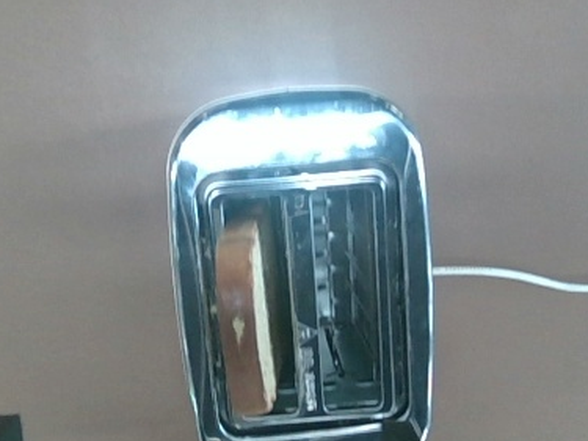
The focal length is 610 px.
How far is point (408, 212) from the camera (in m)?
0.358
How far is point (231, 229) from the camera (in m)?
0.348
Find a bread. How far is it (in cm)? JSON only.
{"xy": [248, 322], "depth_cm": 31.9}
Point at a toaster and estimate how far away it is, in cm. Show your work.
Position in the image: (300, 140)
Endpoints: (175, 298), (432, 280)
Size in the image = √((432 - 175)² + (298 - 280)²) = 258 px
True size ≈ 15.6 cm
Distance from the camera = focal length × true size / size in the image = 610 × 15.6 / 258 = 36.9 cm
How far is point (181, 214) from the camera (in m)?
0.361
